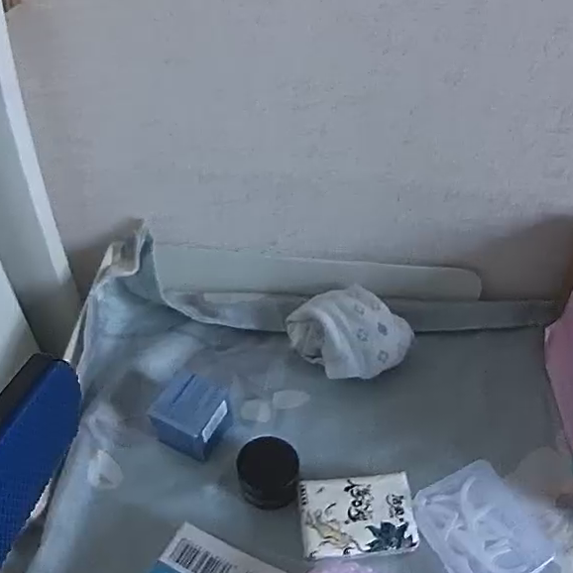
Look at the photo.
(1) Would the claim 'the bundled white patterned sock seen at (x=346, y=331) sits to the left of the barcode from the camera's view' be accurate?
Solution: no
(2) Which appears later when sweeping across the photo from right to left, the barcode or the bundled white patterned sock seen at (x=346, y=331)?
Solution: the barcode
